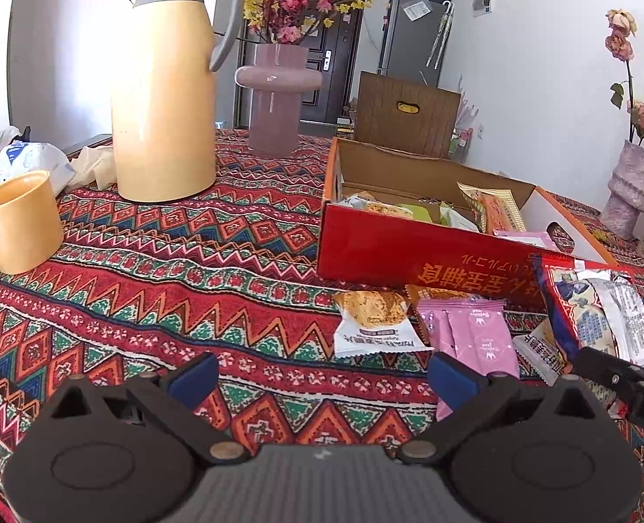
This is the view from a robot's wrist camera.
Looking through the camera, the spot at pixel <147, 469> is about 2 inches away.
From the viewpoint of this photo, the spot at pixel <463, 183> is 17 inches away.
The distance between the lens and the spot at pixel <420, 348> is 8 inches.
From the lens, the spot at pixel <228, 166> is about 19 inches away.
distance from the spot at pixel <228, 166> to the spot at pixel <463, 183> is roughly 14 inches
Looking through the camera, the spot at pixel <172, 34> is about 10 inches away.
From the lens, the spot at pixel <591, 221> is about 23 inches away.
